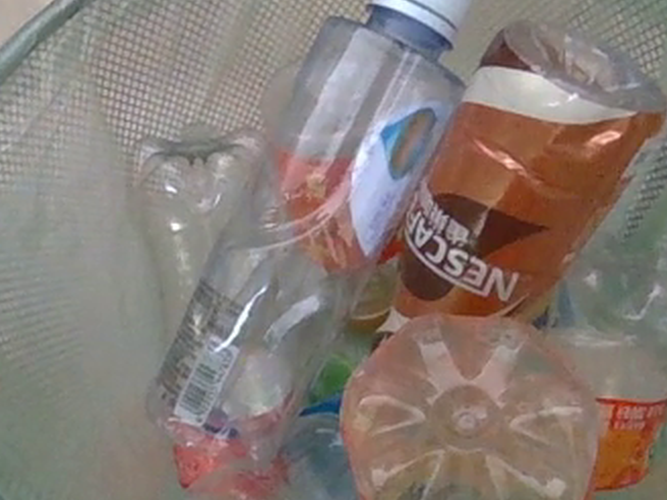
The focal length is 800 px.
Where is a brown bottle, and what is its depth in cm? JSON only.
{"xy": [552, 122], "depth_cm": 22.8}
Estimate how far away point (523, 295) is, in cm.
26.5
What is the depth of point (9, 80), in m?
0.268
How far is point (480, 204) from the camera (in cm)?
24.6
